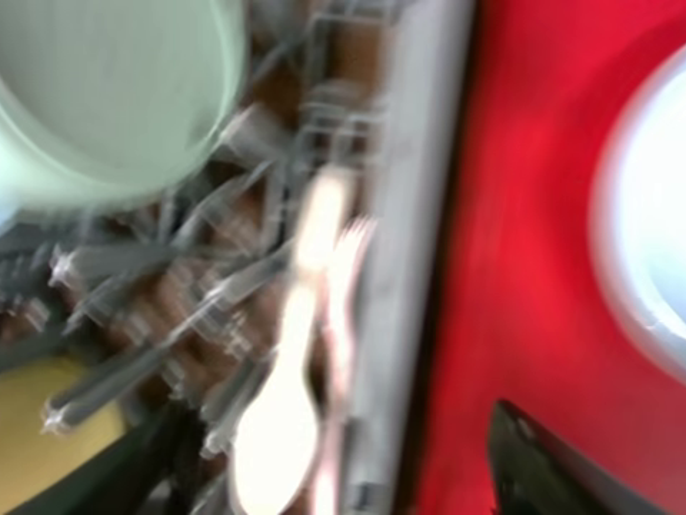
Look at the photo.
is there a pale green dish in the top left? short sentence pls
Yes, a pale green dish is in the top left corner.
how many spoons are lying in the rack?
Just one
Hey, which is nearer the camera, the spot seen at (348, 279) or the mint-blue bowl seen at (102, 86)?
The mint-blue bowl.
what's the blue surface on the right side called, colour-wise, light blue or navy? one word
Red
